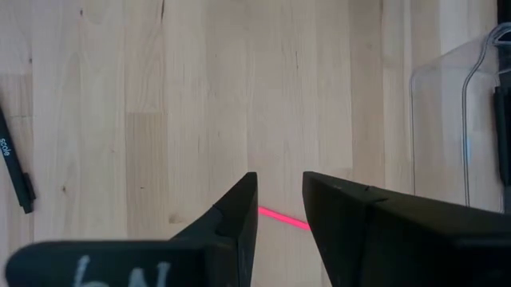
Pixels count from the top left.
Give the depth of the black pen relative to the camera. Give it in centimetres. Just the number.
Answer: 27.5
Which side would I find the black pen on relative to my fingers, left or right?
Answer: left
